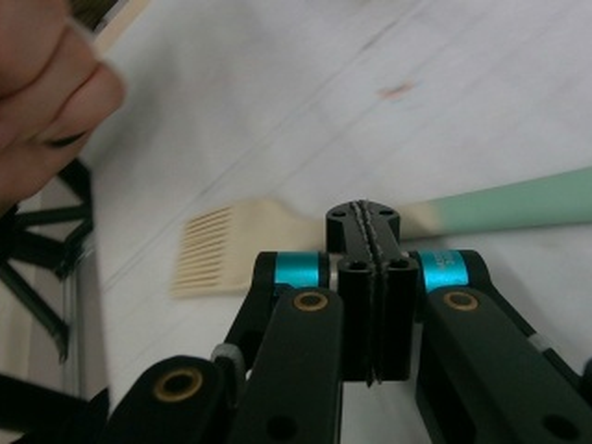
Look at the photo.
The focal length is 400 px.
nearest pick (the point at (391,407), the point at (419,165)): The point at (391,407).
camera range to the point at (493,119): 10.6 cm.
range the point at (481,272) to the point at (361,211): 3.1 cm.
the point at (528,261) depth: 8.8 cm.
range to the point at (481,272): 7.4 cm.
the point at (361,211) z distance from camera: 9.4 cm.
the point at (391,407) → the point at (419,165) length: 6.5 cm.
